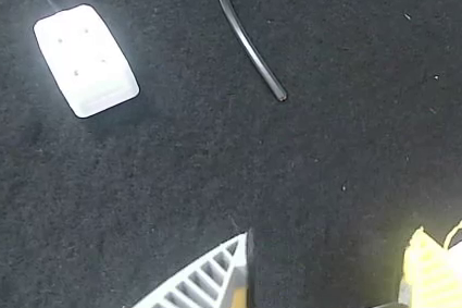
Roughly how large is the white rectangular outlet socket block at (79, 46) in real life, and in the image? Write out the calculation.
Physical size ≈ 4.9 cm
Endpoints: (61, 10), (109, 107)
Size in the image = √((109 - 61)² + (107 - 10)²) = 108 px
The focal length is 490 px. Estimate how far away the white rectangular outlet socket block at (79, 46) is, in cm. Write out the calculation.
Distance from the camera = focal length × physical size / size in the image = 490 × 4.9 / 108 = 22.2 cm
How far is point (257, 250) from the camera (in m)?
0.200
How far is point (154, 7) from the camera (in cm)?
25.8
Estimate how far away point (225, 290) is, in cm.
10.6
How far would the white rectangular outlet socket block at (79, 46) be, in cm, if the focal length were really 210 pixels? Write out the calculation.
Distance from the camera = focal length × physical size / size in the image = 210 × 4.9 / 108 = 9.5 cm
